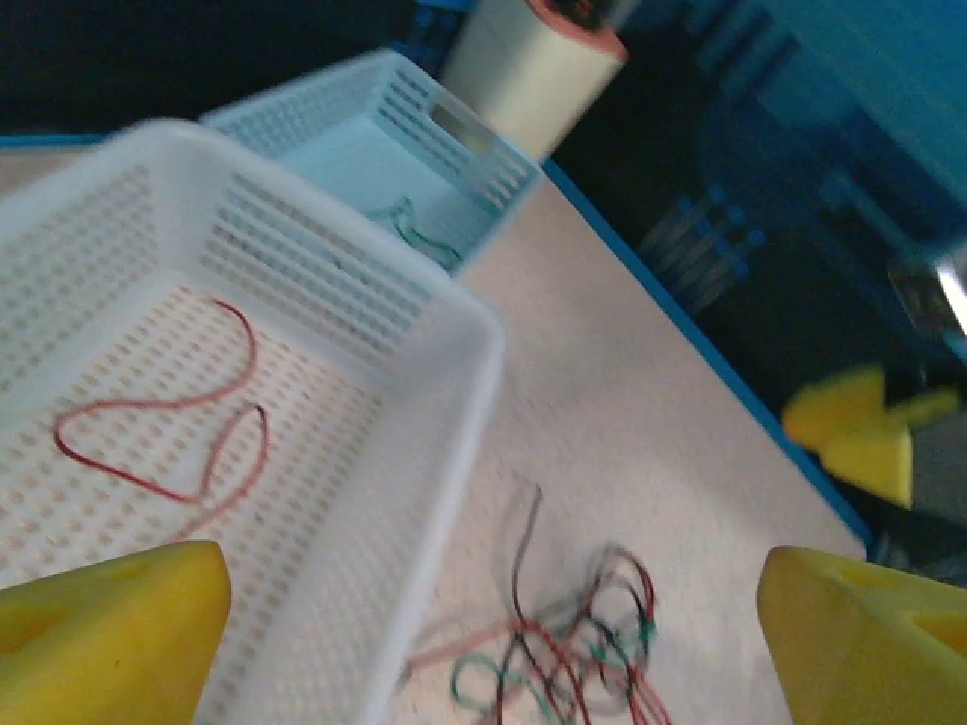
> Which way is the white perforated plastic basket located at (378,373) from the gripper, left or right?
Left.
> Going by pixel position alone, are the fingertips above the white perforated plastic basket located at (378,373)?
No.
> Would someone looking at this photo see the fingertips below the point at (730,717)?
No.
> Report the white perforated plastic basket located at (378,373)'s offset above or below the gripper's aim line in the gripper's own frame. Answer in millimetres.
139 mm down.
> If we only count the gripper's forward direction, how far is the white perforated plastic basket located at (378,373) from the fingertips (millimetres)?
About 326 mm.
